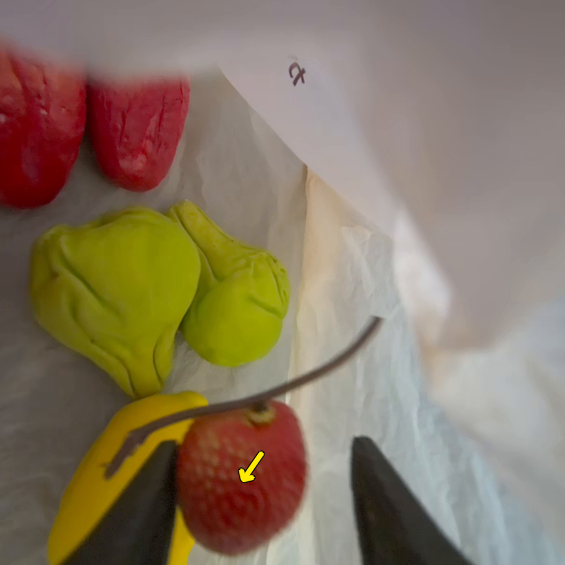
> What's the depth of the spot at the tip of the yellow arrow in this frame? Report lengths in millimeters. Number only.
78
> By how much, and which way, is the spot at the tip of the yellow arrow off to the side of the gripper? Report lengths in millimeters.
left: 3
